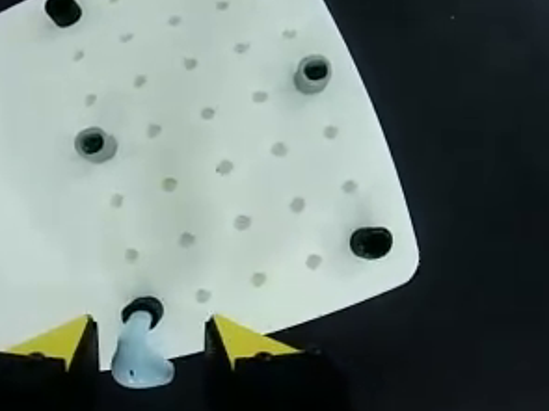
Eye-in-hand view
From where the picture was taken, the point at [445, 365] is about 14.4 cm away.
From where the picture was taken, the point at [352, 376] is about 14.0 cm away.
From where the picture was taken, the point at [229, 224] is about 13.3 cm away.
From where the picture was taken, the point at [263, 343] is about 10.5 cm away.
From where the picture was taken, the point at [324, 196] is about 13.7 cm away.
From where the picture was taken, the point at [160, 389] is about 13.2 cm away.
